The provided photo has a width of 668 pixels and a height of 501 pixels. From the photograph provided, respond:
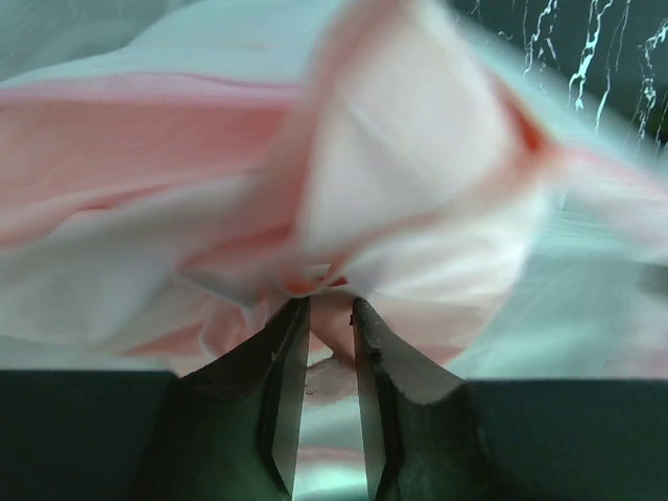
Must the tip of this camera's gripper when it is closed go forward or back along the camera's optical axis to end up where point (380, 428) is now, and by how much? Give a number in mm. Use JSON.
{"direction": "back", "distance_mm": 76}

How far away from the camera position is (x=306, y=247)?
6.44 inches

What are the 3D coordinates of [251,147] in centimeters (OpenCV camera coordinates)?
(-3.3, -4.2, 16.1)

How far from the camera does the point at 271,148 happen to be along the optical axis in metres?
0.164

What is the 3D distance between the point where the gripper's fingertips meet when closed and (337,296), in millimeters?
16

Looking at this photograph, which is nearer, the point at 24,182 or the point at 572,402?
the point at 572,402

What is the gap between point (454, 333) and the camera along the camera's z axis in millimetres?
208

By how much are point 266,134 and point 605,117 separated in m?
0.315

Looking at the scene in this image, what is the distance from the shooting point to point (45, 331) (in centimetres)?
14.6

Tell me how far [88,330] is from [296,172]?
4.01 inches

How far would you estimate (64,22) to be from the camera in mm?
125

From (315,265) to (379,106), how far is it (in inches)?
2.79

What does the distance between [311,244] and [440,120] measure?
82 mm

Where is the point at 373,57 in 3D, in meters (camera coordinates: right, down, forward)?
(0.016, -0.082, 0.169)

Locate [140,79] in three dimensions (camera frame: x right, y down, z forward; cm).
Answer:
(-6.7, -6.0, 13.7)

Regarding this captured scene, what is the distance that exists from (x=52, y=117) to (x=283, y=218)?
85 mm

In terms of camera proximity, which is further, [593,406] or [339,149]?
[339,149]

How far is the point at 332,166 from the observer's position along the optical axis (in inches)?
6.55

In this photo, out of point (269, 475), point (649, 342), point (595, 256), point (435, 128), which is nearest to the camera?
point (269, 475)

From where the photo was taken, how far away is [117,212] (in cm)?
14.6

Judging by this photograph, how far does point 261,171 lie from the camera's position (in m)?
0.164

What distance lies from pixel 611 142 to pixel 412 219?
11.34 inches

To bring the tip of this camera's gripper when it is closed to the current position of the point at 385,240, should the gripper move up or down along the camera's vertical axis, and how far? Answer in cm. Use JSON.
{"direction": "up", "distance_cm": 2.5}

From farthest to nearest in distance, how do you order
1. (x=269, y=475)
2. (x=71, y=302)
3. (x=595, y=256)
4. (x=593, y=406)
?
1. (x=595, y=256)
2. (x=71, y=302)
3. (x=269, y=475)
4. (x=593, y=406)

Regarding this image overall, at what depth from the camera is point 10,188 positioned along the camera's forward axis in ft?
0.417

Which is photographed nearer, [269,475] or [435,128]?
[269,475]

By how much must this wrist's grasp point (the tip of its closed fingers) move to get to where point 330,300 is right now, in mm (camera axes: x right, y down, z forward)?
(0, -1, 15)
